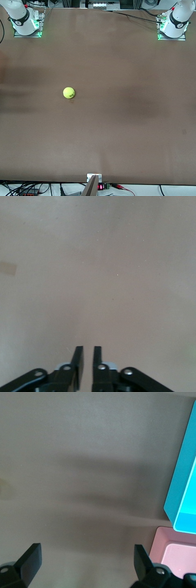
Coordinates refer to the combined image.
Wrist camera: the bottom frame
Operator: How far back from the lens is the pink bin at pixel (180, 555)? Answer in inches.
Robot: 20.1 in
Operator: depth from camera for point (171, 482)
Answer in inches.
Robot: 17.1 in
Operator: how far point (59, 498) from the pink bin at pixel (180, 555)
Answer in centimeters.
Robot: 43.1 cm
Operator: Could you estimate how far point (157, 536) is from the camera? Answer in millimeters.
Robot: 476 mm
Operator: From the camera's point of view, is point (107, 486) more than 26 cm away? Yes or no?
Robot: yes
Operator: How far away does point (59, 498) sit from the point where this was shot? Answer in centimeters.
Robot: 47.3 cm
